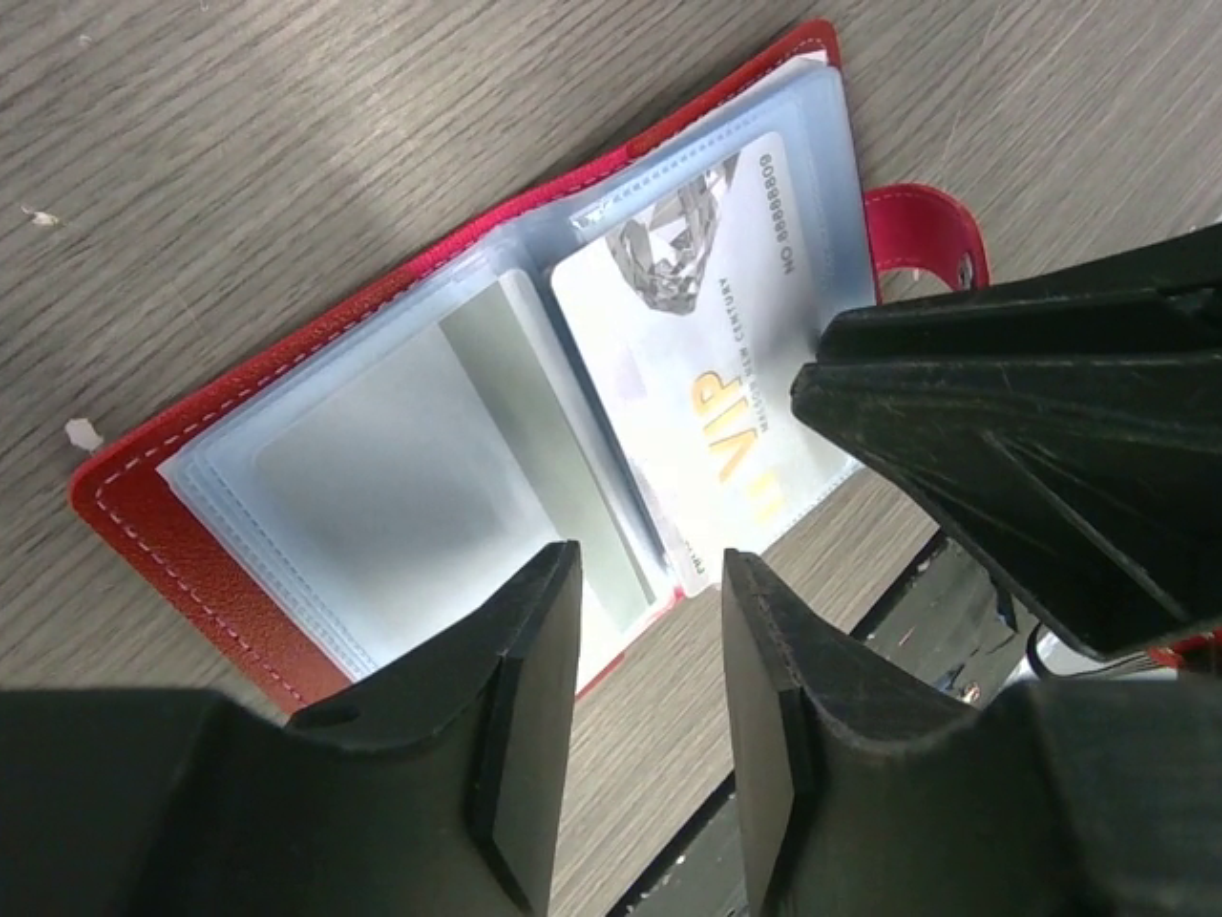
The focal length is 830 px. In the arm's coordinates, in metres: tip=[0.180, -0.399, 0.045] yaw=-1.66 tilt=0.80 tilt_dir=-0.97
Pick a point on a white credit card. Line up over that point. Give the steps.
White credit card: pixel (688, 297)
Spot straight below the gripper: (581, 522)
Gap right in the picture ≈ 0.019 m
Gap up in the picture ≈ 0.044 m
Picture right, in the arm's axes = (cos(yaw), sin(yaw)) = (cos(-1.66), sin(-1.66)) = (-0.089, -0.996)
Picture up, in the arm's axes = (-sin(yaw), cos(yaw)) = (0.996, -0.089)
Move = gap right * picture right + gap up * picture up = 0.019 * (-0.089, -0.996) + 0.044 * (0.996, -0.089) = (0.042, -0.023) m
Target = tip + move = (0.180, -0.399) + (0.042, -0.023) = (0.222, -0.422) m
Distance to move = sqrt(0.042^2 + (-0.023)^2) = 0.048 m
Lined up to begin with (within 0.02 m)? 0.048 >= 0.02, so no
